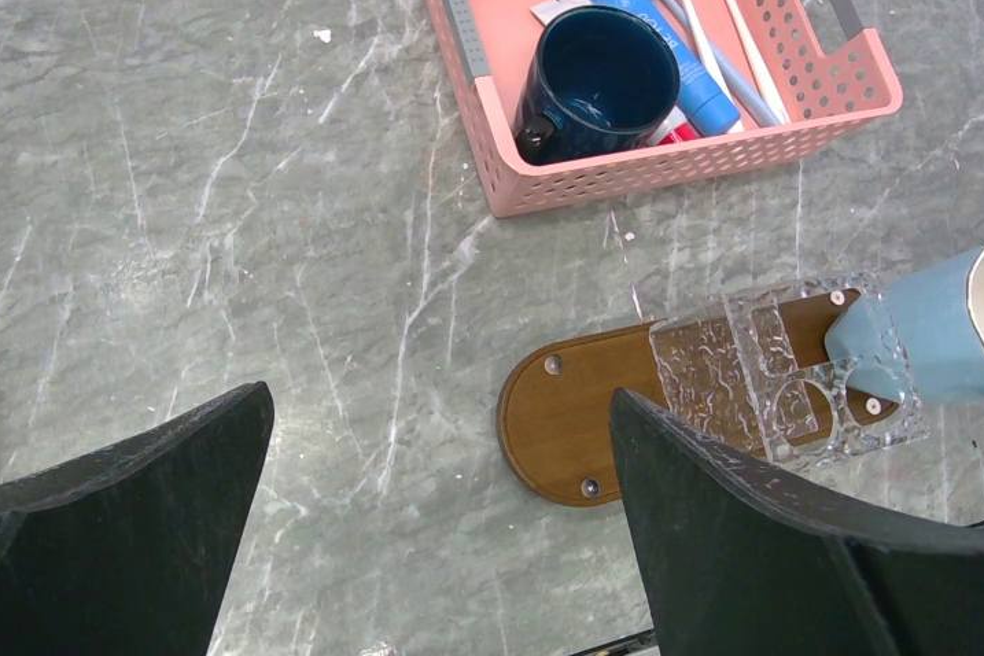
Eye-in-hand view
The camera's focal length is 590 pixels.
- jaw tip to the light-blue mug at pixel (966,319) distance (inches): 12
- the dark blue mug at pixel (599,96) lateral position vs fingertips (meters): right: 0.10
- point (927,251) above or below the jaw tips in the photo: above
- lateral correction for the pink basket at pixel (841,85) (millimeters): right: 280
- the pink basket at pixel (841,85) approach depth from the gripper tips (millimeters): 330
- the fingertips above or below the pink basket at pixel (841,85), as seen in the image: below
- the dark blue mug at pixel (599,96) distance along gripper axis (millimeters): 314
